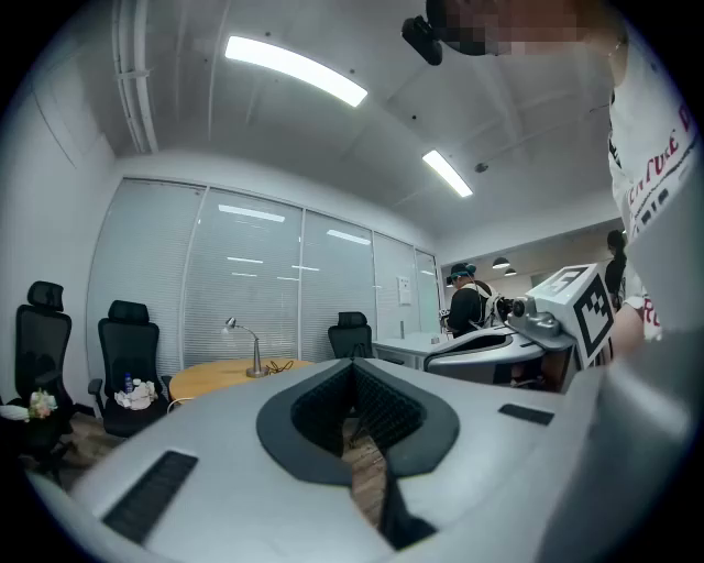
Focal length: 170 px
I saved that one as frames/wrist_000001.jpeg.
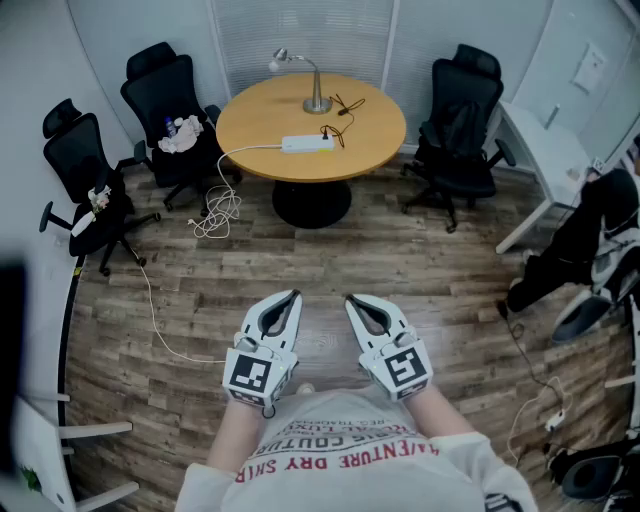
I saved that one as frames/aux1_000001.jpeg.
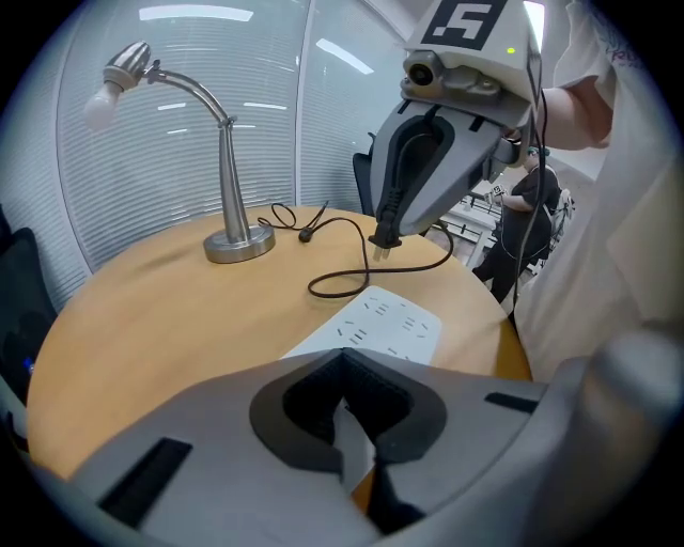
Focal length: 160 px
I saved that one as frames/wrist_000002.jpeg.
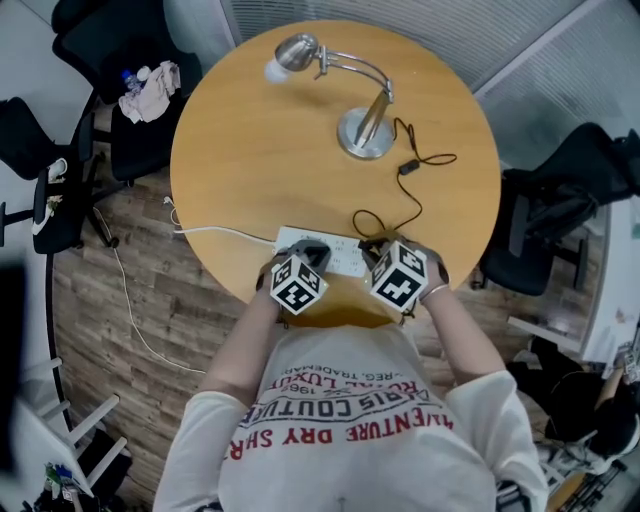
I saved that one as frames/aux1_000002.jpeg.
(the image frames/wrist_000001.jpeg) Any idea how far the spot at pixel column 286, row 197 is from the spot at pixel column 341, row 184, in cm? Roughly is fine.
98
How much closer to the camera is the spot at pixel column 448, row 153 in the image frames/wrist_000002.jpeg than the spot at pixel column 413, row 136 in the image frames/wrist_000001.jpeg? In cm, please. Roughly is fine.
191
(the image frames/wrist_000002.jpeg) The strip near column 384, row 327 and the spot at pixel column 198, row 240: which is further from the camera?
spot at pixel column 198, row 240
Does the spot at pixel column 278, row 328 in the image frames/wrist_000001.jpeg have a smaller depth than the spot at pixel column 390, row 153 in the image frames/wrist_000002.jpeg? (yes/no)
no
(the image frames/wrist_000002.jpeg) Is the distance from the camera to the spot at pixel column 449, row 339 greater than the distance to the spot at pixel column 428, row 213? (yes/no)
yes
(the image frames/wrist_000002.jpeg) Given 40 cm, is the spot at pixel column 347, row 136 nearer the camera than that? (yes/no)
no
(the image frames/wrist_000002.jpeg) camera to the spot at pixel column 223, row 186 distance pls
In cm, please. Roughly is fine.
23
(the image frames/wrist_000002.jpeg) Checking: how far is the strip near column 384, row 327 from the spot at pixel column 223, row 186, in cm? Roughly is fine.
33
